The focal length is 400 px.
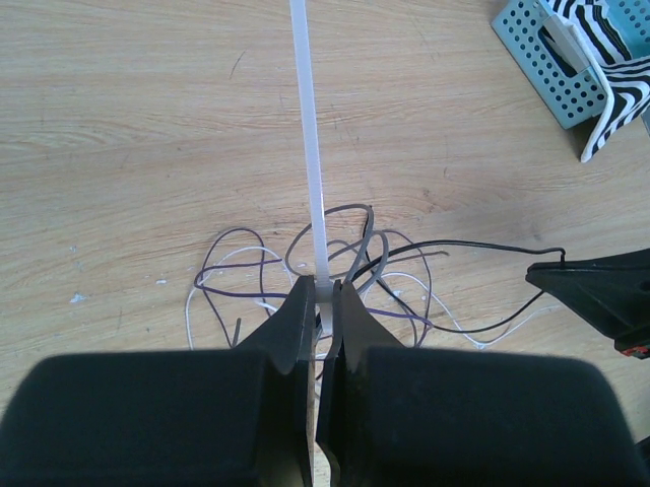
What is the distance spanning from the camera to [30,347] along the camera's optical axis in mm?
314

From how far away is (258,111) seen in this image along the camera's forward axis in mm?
427

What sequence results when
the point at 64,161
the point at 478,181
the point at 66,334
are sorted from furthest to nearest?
1. the point at 478,181
2. the point at 64,161
3. the point at 66,334

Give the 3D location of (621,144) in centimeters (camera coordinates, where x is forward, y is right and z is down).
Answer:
(60.1, 45.2, -15.3)

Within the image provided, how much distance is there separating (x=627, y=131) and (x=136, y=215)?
0.707 metres

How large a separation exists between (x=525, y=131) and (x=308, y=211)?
1.129 ft

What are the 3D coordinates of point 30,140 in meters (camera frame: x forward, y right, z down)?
(0.350, -0.262, -0.093)

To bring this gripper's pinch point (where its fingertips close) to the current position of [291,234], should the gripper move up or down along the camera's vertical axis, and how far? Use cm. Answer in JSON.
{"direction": "up", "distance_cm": 2.8}

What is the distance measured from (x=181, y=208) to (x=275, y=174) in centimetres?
10.1

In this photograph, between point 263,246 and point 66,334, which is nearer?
point 66,334

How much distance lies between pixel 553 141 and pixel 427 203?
0.243m

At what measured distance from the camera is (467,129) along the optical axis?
1.686 ft

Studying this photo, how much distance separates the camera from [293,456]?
6.2 centimetres

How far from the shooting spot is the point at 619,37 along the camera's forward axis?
0.643 m

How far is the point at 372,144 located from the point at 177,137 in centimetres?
21.3

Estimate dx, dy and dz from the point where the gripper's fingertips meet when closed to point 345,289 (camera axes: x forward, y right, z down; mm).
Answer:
(-22, 13, -4)

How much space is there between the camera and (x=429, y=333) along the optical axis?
0.426m

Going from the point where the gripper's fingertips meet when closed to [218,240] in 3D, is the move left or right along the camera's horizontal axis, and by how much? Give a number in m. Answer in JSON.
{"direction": "left", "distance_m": 0.095}

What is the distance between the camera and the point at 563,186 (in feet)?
1.780

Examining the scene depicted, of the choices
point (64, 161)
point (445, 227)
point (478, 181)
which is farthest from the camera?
point (478, 181)

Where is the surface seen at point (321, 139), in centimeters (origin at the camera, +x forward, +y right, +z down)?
(44.3, -0.4, -11.7)

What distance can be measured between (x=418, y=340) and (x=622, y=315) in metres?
0.182

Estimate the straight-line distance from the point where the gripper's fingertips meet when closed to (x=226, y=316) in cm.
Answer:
23.7

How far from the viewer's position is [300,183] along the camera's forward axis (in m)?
0.421

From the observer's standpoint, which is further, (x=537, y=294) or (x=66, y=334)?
(x=537, y=294)

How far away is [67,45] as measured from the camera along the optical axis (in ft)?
1.248

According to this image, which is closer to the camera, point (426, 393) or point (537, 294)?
point (426, 393)
